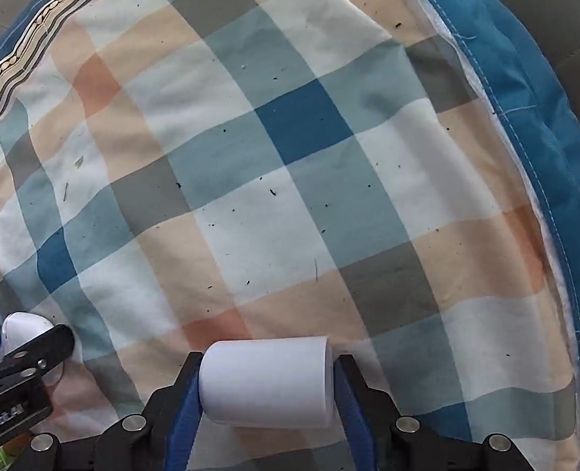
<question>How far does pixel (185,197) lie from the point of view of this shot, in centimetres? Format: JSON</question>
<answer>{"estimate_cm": 12.8}</answer>
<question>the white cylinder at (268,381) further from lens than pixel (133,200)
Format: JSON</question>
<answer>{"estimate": false}</answer>
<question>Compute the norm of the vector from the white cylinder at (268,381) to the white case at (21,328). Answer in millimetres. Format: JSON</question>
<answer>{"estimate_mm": 156}</answer>
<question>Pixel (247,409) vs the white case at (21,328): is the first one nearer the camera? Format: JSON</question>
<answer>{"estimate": true}</answer>
